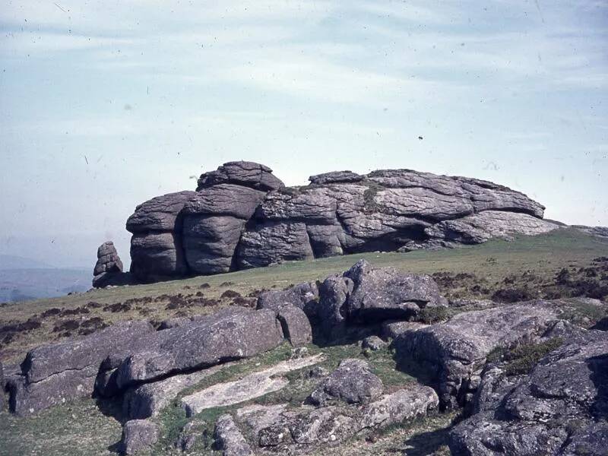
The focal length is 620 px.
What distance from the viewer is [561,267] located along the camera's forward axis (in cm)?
4416

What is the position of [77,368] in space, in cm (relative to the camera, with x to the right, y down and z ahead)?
(-909, 567, 2508)

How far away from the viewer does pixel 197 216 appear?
74.4 m

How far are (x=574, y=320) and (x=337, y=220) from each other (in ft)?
178

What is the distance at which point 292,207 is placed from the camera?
74.3 m

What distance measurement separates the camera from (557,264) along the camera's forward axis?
4675cm

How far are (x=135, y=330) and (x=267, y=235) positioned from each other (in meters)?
46.2

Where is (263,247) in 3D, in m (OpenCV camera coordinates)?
(-4.76, 2.27, 73.06)

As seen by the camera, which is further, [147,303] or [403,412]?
[147,303]

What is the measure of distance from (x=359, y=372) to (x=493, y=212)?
203 feet

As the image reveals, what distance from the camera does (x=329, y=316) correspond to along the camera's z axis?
2620cm

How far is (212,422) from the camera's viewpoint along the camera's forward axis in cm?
1833

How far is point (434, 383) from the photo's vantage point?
19031 millimetres

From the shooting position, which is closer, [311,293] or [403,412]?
[403,412]

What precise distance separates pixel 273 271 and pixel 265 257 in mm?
8118

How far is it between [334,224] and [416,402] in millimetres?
56948

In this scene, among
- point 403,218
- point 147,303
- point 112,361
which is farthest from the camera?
point 403,218

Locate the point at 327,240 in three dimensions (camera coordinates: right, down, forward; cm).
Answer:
(273, 148, 7356)

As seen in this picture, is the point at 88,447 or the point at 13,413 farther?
the point at 13,413

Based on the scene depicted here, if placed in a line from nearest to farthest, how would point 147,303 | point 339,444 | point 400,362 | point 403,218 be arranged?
point 339,444 → point 400,362 → point 147,303 → point 403,218

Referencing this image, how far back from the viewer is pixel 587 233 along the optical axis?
77312 mm

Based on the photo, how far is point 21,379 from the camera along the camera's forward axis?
80.0ft

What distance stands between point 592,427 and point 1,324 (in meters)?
39.8
